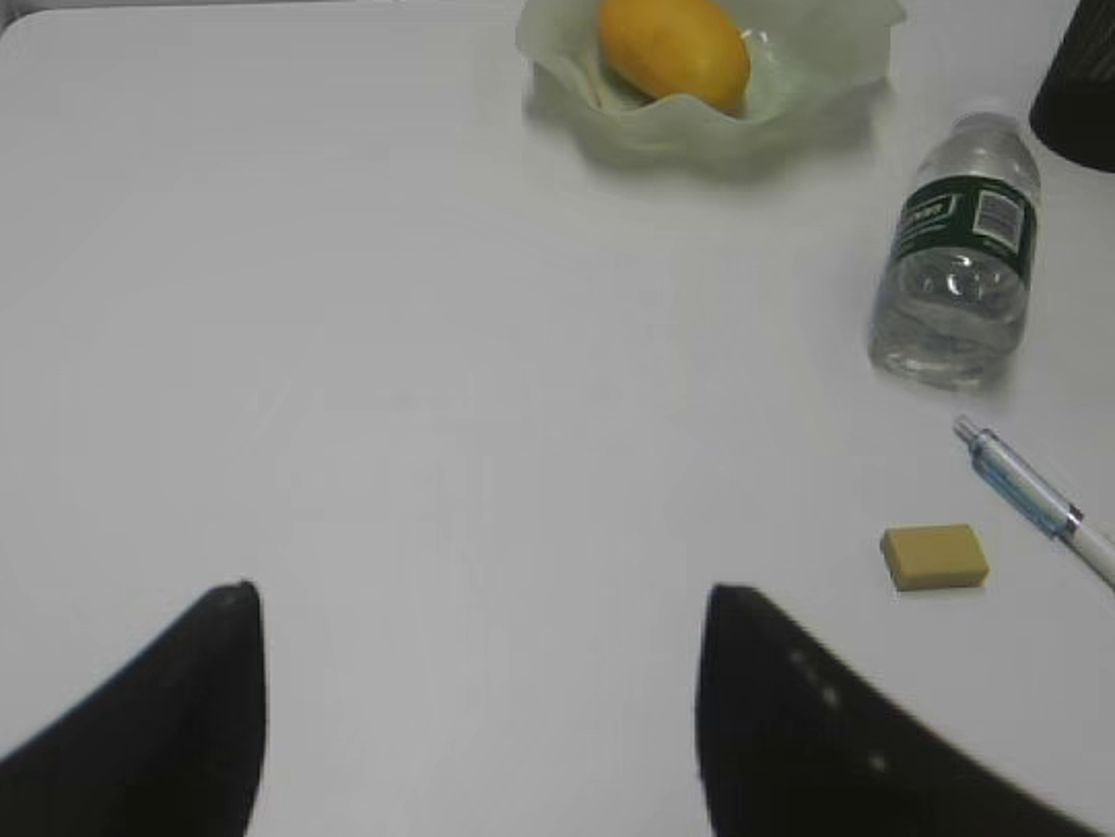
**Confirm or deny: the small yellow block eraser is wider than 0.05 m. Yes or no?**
No

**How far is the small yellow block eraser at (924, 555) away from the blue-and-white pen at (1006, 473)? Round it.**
0.06 m

